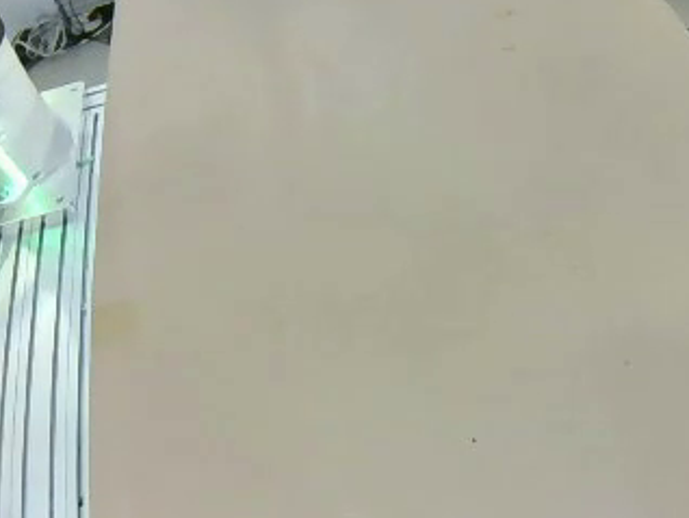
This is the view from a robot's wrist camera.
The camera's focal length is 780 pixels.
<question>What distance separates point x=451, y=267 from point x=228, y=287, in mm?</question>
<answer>178 millimeters</answer>
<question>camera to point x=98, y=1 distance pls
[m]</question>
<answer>2.518 meters</answer>
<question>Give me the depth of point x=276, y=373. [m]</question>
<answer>0.564 meters</answer>
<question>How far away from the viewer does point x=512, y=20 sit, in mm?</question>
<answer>772 millimeters</answer>
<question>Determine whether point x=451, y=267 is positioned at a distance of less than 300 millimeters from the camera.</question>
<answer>no</answer>
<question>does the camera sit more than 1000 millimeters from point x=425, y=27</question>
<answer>no</answer>
